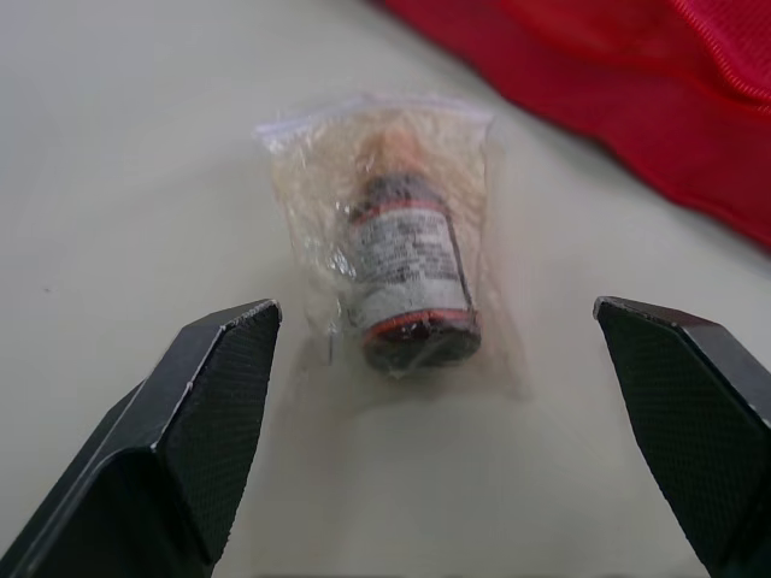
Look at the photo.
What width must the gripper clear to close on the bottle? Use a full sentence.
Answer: The physical width of the bottle comes out to 2.5cm.
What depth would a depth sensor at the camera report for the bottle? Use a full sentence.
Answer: The bottle sits 10.1cm from the camera.
